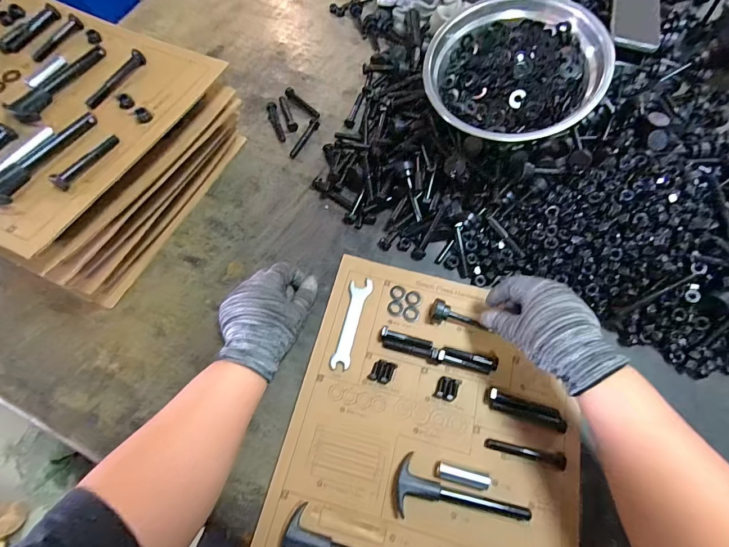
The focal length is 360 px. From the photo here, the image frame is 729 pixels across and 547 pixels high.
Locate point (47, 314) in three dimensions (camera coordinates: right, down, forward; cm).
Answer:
(-39.4, 5.1, 44.8)

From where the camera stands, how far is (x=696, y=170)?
1.512 ft

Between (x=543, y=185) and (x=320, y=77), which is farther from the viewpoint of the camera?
(x=320, y=77)

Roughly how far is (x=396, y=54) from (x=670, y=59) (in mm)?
463

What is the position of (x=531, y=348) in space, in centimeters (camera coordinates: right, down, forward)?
(15.8, 7.0, 33.9)

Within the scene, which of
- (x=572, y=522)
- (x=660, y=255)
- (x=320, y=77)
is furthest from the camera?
(x=320, y=77)

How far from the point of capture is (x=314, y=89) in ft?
1.96

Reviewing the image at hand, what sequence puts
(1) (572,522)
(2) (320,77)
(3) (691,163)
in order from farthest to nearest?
(2) (320,77)
(3) (691,163)
(1) (572,522)

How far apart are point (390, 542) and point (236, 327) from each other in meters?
0.26

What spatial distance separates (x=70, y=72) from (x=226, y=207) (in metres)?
0.23

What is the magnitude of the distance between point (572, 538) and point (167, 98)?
2.059 feet

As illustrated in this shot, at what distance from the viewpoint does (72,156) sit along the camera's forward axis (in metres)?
0.36

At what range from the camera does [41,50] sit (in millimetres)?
446

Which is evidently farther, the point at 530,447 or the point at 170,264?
the point at 170,264

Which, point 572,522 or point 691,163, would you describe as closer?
point 572,522

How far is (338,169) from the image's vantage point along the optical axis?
0.51 m

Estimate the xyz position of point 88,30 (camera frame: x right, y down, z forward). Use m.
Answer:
(-0.349, -0.307, 0.455)

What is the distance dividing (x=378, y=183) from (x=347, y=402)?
28.6cm

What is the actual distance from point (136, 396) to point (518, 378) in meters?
0.43

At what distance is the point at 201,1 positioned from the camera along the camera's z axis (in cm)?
69.2

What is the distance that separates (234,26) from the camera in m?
0.67

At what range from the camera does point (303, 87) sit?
598 mm

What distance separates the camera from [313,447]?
14.88 inches
